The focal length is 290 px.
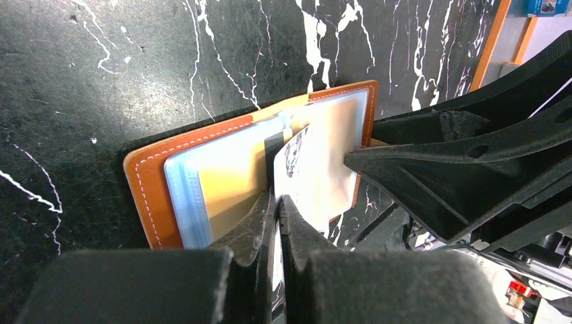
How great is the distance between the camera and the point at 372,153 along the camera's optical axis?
17.9 centimetres

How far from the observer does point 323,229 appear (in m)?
0.204

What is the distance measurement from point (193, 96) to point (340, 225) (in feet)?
0.573

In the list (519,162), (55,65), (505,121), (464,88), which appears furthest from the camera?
(464,88)

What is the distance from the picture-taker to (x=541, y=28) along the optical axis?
420mm

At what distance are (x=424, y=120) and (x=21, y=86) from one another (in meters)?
0.195

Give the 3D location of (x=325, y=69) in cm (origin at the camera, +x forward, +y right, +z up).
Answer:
(16.8, 2.6, 5.5)

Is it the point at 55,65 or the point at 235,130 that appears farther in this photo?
the point at 235,130

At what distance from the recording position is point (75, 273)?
0.032 m

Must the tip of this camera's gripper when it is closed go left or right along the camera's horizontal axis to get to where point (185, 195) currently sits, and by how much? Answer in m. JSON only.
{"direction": "left", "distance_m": 0.037}

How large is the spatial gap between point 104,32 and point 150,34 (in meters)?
0.014

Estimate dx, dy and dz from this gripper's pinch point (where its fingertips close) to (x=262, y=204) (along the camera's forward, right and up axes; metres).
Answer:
(-0.023, -0.005, 0.001)

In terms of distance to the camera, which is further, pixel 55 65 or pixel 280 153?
pixel 280 153

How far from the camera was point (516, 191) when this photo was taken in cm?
13.1

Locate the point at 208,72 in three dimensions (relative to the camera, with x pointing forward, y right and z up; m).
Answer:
(0.118, -0.030, 0.038)

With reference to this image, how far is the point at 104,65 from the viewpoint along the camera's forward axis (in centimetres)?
9.3

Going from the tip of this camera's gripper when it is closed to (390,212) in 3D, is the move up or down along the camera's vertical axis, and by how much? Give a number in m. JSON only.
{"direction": "down", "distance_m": 0.036}

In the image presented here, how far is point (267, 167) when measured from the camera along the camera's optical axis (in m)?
0.149

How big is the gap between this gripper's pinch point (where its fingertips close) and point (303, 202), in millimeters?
31

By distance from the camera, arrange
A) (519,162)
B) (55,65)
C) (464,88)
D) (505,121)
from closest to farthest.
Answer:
(55,65) < (519,162) < (505,121) < (464,88)

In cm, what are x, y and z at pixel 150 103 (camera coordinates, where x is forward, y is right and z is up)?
(10.7, -4.8, 2.3)

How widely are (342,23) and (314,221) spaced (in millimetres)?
121

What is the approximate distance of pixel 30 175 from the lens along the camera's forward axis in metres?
0.089

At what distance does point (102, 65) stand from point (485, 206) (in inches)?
7.15

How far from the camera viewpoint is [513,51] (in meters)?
0.408

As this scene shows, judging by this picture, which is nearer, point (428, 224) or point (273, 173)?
point (273, 173)

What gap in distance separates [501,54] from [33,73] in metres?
0.473
